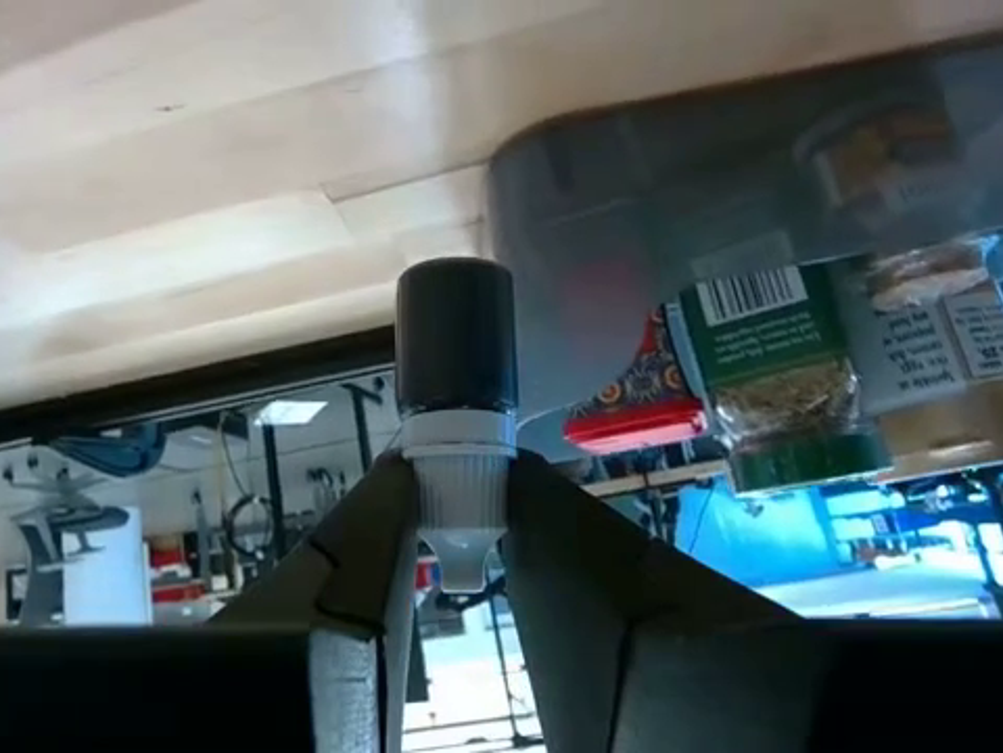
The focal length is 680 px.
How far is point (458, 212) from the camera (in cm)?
24.2
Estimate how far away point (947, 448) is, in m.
0.22
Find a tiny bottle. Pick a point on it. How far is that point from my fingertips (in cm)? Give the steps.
Where the fingertips would meet: at (472, 488), depth: about 10.9 cm
Tiny bottle: at (456, 337), depth: about 9.9 cm
Ahead = object depth - fingertip depth = 9.9 - 10.9 = -1.0 cm
Right of the fingertips: about -0.3 cm
Down from the fingertips: about -2.3 cm
Total distance = sqrt(ahead^2 + right^2 + down^2) = sqrt((-1.0)^2 + (-0.3)^2 + (-2.3)^2) = 2.5 cm
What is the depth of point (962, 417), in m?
0.22
